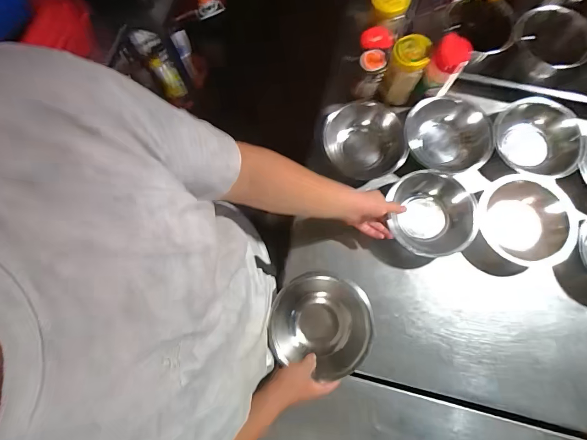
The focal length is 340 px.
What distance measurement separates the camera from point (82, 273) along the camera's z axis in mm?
209

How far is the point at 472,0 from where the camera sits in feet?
2.552

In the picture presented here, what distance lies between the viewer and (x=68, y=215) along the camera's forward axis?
0.211 metres

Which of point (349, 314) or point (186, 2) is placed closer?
point (349, 314)

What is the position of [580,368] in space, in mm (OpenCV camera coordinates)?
(582, 300, 681)

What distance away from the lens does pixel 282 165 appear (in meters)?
0.529

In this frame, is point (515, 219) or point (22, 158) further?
point (515, 219)

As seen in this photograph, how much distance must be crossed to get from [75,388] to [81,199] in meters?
0.116

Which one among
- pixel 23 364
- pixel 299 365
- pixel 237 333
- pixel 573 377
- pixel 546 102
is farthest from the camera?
pixel 546 102

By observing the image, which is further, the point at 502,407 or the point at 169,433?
the point at 502,407

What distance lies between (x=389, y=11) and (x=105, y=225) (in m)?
0.765

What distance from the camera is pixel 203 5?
4.552 ft

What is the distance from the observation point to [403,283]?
73.4cm

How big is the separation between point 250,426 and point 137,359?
0.397 meters

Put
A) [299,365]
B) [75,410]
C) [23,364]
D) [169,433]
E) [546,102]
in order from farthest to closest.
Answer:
[546,102] → [299,365] → [169,433] → [75,410] → [23,364]

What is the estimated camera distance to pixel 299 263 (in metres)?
0.749

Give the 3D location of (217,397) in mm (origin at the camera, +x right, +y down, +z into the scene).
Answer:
(-75, 176, 333)

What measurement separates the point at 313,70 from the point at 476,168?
0.854 meters

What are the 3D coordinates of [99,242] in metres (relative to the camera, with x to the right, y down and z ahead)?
(-0.128, 0.015, 0.222)

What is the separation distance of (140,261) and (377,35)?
0.731 metres

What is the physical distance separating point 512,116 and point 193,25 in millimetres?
1279

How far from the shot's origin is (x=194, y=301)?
0.945 ft

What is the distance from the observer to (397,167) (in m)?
0.755
